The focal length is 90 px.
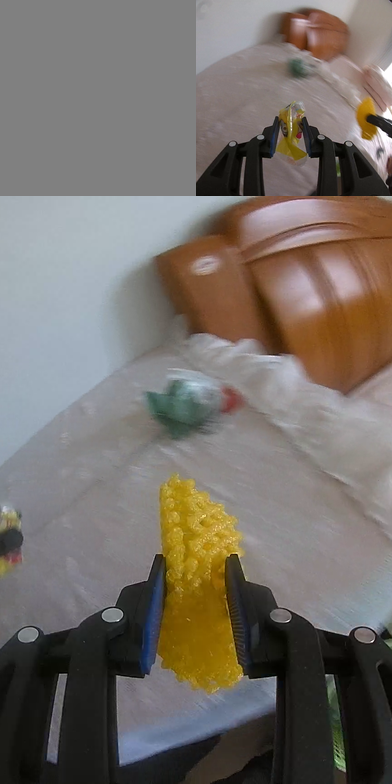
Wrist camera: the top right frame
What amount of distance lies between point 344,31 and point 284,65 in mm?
1277

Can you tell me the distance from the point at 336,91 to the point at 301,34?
0.38m

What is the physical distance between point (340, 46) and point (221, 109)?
4.703 ft

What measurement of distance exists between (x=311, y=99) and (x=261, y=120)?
0.16 meters

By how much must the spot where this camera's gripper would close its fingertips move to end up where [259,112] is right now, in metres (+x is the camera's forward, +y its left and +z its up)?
(0.097, 0.085, -0.003)

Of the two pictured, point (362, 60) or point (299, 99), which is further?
point (362, 60)

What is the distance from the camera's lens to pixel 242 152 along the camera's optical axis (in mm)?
60

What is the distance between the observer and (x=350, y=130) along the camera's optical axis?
26.2cm

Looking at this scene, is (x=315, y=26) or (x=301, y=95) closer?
(x=301, y=95)

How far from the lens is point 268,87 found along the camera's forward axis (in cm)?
27.6

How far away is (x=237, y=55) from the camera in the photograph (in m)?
0.34

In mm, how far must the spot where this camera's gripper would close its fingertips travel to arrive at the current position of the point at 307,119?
131

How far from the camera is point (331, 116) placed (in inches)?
10.81

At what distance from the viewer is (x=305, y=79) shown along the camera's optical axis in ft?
1.09

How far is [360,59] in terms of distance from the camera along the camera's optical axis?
130.9 centimetres

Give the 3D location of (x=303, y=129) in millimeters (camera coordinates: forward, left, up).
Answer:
(101, -11, -35)

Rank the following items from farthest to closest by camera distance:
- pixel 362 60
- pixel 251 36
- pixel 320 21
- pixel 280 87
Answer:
pixel 362 60
pixel 320 21
pixel 251 36
pixel 280 87

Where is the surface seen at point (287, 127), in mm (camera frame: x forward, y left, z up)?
(106, 8, -34)

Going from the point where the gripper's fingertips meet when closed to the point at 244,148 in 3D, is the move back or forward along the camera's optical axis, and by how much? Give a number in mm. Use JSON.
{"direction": "back", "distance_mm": 67}

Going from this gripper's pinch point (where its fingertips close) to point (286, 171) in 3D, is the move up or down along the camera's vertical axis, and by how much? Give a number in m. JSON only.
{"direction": "down", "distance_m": 0.135}

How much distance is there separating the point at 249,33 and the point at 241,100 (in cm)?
34.4

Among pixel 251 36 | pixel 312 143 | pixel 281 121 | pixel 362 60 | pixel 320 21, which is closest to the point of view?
pixel 312 143

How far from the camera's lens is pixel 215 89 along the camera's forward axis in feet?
0.74

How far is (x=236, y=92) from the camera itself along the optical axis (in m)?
0.24

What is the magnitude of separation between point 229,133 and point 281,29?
540mm

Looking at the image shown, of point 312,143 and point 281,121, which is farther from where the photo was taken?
point 281,121

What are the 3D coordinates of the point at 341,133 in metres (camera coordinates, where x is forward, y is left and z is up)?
(0.249, -0.151, -0.111)
